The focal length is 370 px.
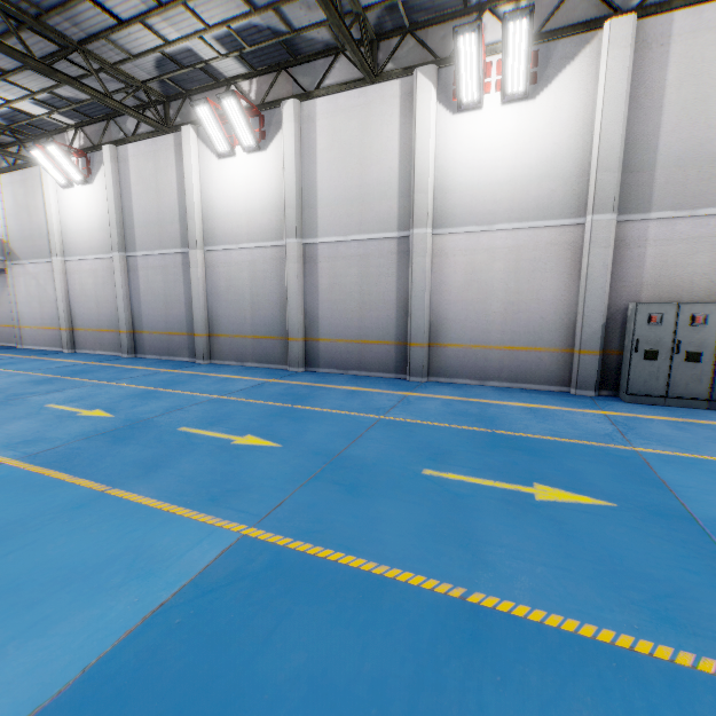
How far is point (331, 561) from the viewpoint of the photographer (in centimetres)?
305

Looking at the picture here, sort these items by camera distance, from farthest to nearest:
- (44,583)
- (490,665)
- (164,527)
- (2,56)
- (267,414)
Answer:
1. (2,56)
2. (267,414)
3. (164,527)
4. (44,583)
5. (490,665)

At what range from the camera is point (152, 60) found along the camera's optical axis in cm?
1077

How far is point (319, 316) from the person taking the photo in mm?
11485

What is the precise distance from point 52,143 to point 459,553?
60.6ft

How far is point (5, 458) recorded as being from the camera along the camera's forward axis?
5.07 m

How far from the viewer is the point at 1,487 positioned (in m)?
4.27

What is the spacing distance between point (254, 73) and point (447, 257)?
8272 millimetres

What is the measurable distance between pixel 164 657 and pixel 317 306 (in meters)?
9.86

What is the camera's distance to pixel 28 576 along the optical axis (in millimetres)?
2865

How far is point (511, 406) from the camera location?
7817 millimetres

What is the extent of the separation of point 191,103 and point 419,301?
888 centimetres

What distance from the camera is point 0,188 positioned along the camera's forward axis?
1693cm

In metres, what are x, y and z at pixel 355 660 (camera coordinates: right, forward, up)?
(-0.01, 2.20, -1.82)

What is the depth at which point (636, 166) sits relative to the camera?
26.3 feet

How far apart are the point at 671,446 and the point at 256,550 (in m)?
6.19

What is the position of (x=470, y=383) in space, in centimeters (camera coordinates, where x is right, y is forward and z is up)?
(305, 997, -69)

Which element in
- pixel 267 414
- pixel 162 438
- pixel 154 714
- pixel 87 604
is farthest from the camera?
pixel 267 414

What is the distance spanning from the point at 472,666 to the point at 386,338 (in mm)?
8892

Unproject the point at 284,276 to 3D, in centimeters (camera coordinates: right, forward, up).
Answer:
(-235, 1178, 261)

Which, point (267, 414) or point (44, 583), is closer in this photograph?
point (44, 583)

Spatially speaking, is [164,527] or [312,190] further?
[312,190]

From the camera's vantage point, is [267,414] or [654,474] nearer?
[654,474]
